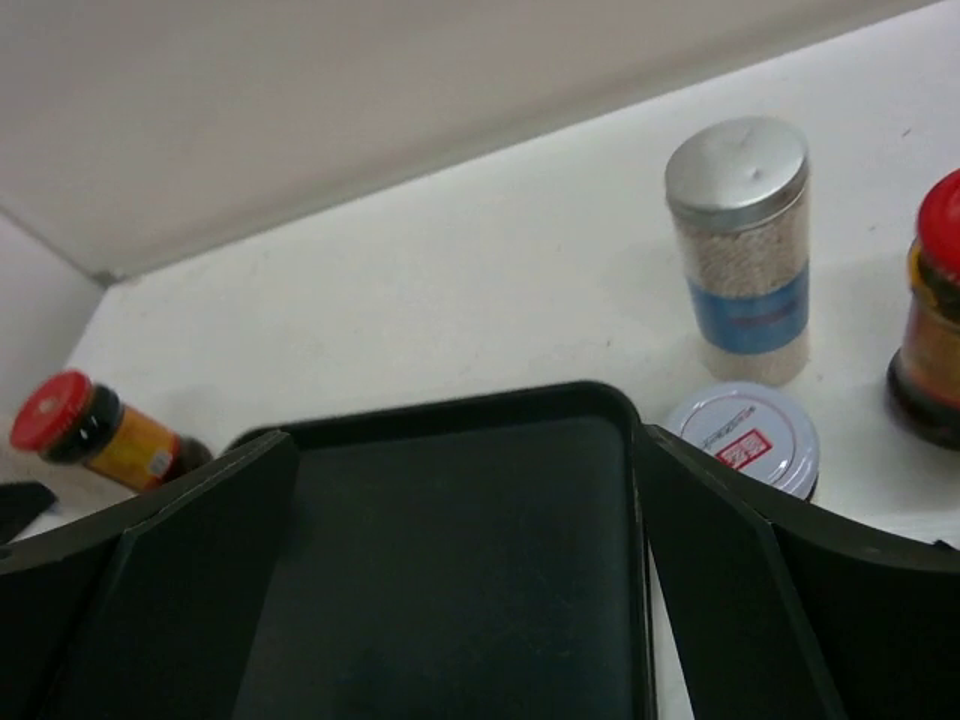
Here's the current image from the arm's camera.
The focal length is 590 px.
Seen from the wrist camera, the red-lidded jar located at x=924, y=368 is offset from the fingertips by 20.3 centimetres to the right.
From the end effector fingertips to the red lid located at x=54, y=405 it is 40.0 centimetres.
Compared with the jaws, the round white lid located at x=744, y=423 is off to the right.
Along the tool axis, the red-lidded jar located at x=924, y=368 sits beyond the tool tip by 8.4 centimetres.
